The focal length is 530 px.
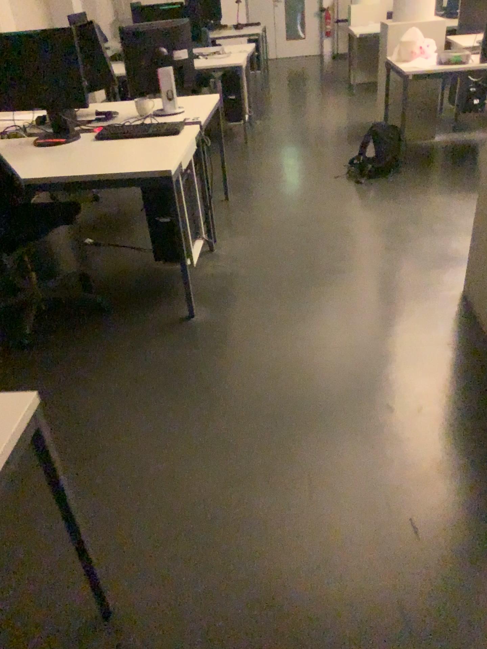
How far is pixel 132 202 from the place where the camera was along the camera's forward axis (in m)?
4.11

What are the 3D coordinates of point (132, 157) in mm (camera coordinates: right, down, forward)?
(-519, -753, 2508)

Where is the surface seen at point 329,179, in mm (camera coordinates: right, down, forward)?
(683, -1075, 4172)

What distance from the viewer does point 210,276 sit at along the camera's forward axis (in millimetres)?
3002

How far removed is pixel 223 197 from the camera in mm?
4004

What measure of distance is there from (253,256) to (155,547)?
76.3 inches

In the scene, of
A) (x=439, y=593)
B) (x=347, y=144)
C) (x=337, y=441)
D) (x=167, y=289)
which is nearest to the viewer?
(x=439, y=593)

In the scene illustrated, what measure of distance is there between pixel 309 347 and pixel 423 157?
9.44 ft

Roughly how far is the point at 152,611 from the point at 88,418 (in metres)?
0.84

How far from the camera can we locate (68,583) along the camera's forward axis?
58.3 inches

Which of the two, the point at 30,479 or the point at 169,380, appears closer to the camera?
the point at 30,479

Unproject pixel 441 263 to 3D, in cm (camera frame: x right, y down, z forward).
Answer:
(107, -29, 288)

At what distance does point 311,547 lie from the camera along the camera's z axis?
1.51 m

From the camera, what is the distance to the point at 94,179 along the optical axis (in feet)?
7.62

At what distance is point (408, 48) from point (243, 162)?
158cm

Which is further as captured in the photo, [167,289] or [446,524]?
[167,289]

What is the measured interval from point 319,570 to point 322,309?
137 centimetres

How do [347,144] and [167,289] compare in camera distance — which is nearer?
[167,289]

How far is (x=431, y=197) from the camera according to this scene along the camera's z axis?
369 centimetres

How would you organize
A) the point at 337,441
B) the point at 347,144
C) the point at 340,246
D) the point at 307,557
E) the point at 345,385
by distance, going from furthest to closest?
1. the point at 347,144
2. the point at 340,246
3. the point at 345,385
4. the point at 337,441
5. the point at 307,557

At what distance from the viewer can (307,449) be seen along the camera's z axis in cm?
184

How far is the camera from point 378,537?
1.52 metres

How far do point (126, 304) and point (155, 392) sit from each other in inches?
31.5
